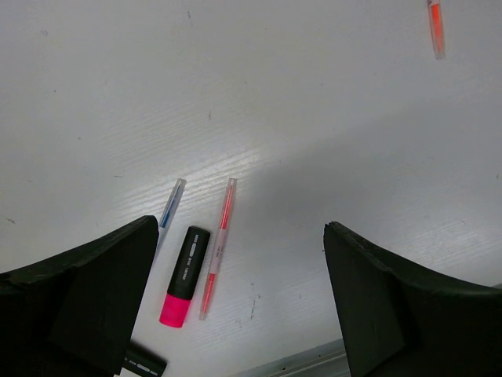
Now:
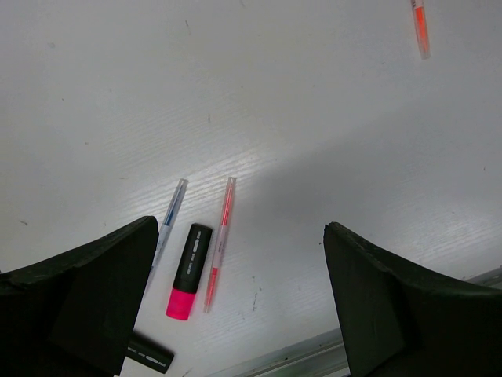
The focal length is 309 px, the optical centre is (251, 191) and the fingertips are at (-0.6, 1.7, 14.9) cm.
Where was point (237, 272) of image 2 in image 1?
[235, 278]
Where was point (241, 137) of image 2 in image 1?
[243, 136]
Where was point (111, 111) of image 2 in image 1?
[107, 106]
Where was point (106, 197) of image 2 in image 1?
[99, 196]
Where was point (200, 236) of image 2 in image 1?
[197, 239]
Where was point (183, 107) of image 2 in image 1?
[182, 103]
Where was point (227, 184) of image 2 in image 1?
[227, 186]
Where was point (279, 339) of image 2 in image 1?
[277, 349]
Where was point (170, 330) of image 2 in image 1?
[163, 337]
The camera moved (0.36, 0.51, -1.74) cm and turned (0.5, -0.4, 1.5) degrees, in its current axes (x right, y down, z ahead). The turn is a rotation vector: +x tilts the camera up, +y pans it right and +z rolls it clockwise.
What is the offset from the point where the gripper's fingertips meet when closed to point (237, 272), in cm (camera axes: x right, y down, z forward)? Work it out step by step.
Match in image 1: (235, 278)
Lens distortion: small, but the shift is too small to rely on once the turn is undone
Depth by eye ≈ 34.6 cm
Right of the camera = (x − centre x) × depth ÷ focal length = (237 − 251) × 34.6 ÷ 309 = -1.6 cm
Down from the camera = (y − centre y) × depth ÷ focal length = (272 − 191) × 34.6 ÷ 309 = 9.1 cm
From the fingertips = (right, down, depth) − fingertips = (-1.6, 9.1, 34.6) − (-0.6, 1.7, 14.9) = (-1.0, 7.4, 19.7) cm
Would the fingertips close on that exact spot? no
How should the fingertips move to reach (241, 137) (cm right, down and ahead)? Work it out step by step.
Match in image 1: (243, 136)
Lens distortion: small
With the camera's turn undone = (243, 136) rotated by (-0.5, 0.4, -1.5) degrees = (244, 139)
Disparity in x = 244 − 241 = 3 px, too small to triangulate
Depth by eye ≈ 34.0 cm
Right of the camera = (x − centre x) × depth ÷ focal length = (241 − 251) × 34.0 ÷ 309 = -1.1 cm
Down from the camera = (y − centre y) × depth ÷ focal length = (137 − 191) × 34.0 ÷ 309 = -5.9 cm
From the fingertips = (right, down, depth) − fingertips = (-1.1, -5.9, 34.0) − (-0.6, 1.7, 14.9) = (-0.5, -7.6, 19.1) cm
Would the fingertips close on that exact spot? no
